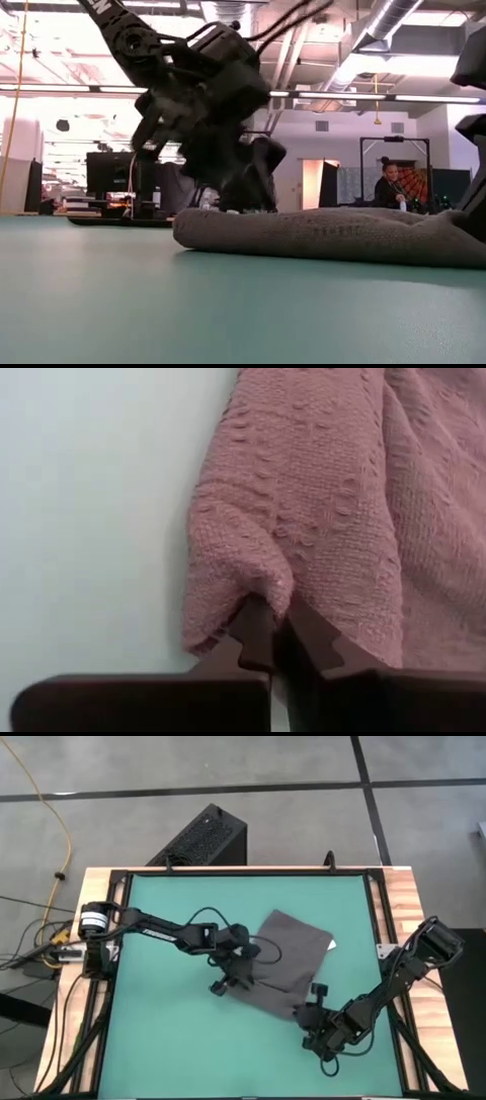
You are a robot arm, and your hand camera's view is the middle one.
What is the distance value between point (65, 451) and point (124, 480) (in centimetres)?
2.7

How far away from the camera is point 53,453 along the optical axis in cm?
13.4

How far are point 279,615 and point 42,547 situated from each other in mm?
91

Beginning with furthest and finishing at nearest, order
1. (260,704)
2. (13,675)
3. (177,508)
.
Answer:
1. (177,508)
2. (13,675)
3. (260,704)

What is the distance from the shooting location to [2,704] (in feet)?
0.322

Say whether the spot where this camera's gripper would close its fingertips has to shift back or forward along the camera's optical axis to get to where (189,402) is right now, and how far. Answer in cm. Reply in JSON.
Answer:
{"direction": "forward", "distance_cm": 5.5}

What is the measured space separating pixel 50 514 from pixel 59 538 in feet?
0.036

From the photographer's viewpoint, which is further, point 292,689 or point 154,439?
point 154,439

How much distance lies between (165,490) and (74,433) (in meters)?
0.047

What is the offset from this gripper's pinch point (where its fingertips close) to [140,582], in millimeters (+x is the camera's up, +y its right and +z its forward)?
(6, -47, 14)

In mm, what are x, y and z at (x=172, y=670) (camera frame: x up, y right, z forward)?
(-43, -25, 116)

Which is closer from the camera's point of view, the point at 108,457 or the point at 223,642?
the point at 223,642

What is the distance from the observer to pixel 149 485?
0.141 m

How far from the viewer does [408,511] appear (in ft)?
0.554

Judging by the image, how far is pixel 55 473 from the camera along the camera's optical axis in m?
0.131

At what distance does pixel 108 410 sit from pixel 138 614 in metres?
0.096

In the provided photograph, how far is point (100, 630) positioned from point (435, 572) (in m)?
0.157

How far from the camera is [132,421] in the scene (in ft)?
0.495

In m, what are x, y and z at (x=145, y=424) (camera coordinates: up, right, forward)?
(0.059, -0.046, 0.152)

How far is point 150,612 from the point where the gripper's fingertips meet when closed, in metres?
0.044

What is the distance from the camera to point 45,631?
10.8 cm

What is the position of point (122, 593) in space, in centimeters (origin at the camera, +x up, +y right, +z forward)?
(-1.6, -4.5, 12.0)

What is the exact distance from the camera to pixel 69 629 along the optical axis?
0.111m

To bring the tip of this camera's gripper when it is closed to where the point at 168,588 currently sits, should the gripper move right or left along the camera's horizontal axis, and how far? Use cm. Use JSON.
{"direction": "left", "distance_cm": 3.7}

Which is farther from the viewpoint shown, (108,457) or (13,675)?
(108,457)

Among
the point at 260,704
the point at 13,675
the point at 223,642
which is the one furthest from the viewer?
the point at 13,675

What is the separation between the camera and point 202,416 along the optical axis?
16.3 centimetres
